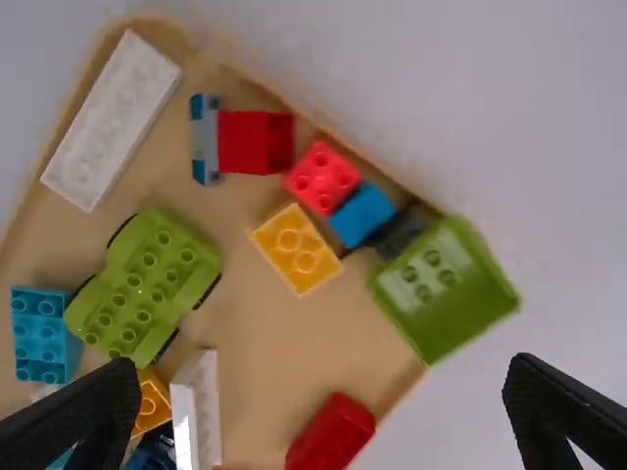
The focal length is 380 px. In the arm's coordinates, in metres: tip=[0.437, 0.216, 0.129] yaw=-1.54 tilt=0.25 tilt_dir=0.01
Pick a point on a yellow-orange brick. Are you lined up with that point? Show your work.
Yellow-orange brick: pixel (295, 251)
Spot straight below the gripper: (321, 249)
Offset right in the image ≈ -0.016 m
Offset up in the image ≈ -0.001 m
Image right, in the arm's axes = (cos(yaw), sin(yaw)) = (cos(-1.54), sin(-1.54)) = (0.031, -1.000)
Image up, in the arm's axes = (-sin(yaw), cos(yaw)) = (1.000, 0.031)
Move = offset right * image right + offset up * image up = -0.016 * (0.031, -1.000) + (-0.001) * (1.000, 0.031) = (-0.001, 0.016) m
Target = tip + move = (0.437, 0.216) + (-0.001, 0.016) = (0.436, 0.232) m
Length of the move = sqrt((-0.001)^2 + 0.016^2) = 0.016 m
Lined up (within 0.02 m)? 0.016 < 0.02, so yes
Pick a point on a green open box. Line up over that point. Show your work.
Green open box: pixel (447, 290)
Spot straight below the gripper: (321, 249)
Offset right in the image ≈ 0.071 m
Offset up in the image ≈ -0.020 m
Image right, in the arm's axes = (cos(yaw), sin(yaw)) = (cos(-1.54), sin(-1.54)) = (0.031, -1.000)
Image up, in the arm's axes = (-sin(yaw), cos(yaw)) = (1.000, 0.031)
Move = offset right * image right + offset up * image up = 0.071 * (0.031, -1.000) + (-0.020) * (1.000, 0.031) = (-0.018, -0.072) m
Target = tip + move = (0.437, 0.216) + (-0.018, -0.072) = (0.419, 0.144) m
Length of the move = sqrt((-0.018)^2 + (-0.072)^2) = 0.074 m
Lined up already (within 0.02 m)? 0.074 >= 0.02, so no
